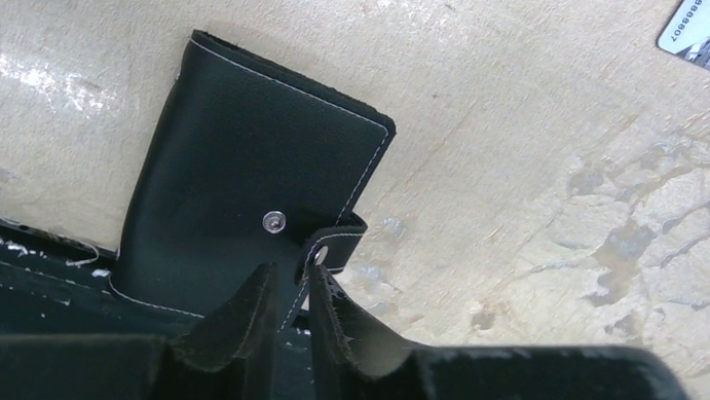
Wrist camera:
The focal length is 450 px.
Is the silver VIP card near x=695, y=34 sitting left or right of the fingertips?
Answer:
right
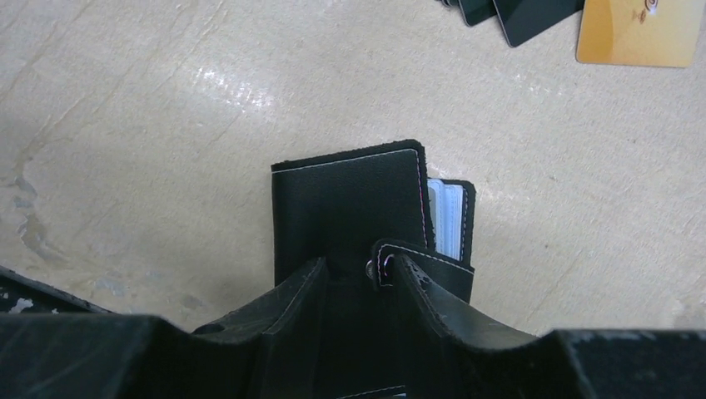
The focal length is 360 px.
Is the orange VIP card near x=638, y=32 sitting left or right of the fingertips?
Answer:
right
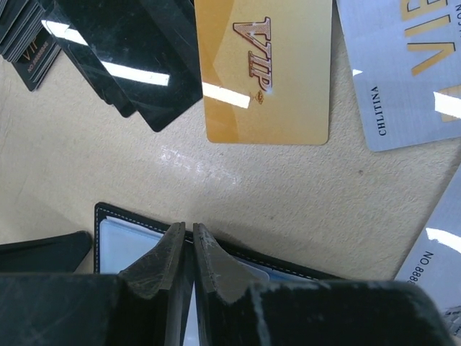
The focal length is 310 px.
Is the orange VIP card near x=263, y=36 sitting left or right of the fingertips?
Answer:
right
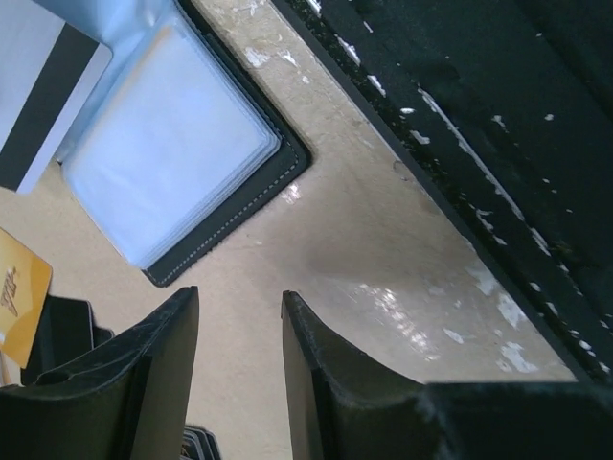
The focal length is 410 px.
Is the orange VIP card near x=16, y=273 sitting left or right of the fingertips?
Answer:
left
